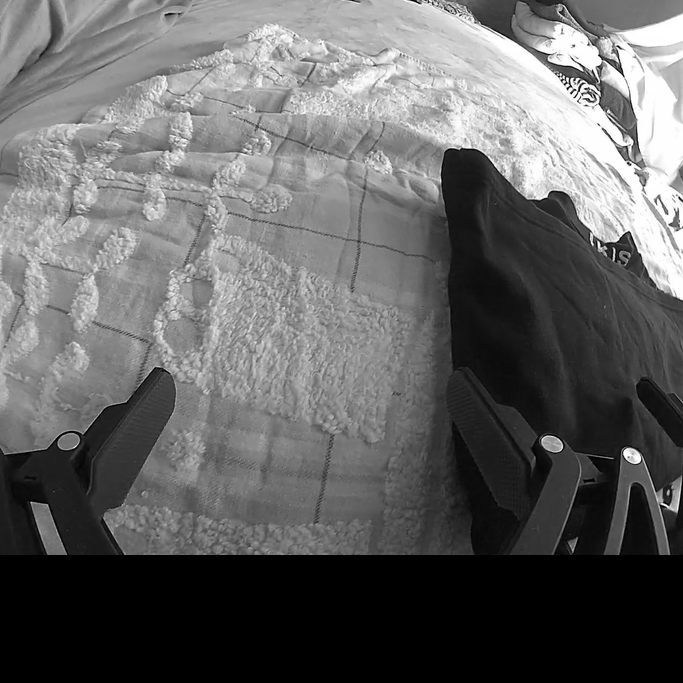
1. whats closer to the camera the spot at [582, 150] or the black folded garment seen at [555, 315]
The black folded garment seen at [555, 315].
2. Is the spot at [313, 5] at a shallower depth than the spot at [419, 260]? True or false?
False.
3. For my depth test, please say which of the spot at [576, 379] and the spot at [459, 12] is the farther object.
The spot at [459, 12].
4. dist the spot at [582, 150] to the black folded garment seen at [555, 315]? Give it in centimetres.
~53.0 cm.
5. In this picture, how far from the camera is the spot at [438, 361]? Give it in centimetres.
~15.4 cm.
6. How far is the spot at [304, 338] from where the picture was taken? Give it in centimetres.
~13.9 cm.
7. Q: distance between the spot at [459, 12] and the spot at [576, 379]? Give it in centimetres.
~176.6 cm.
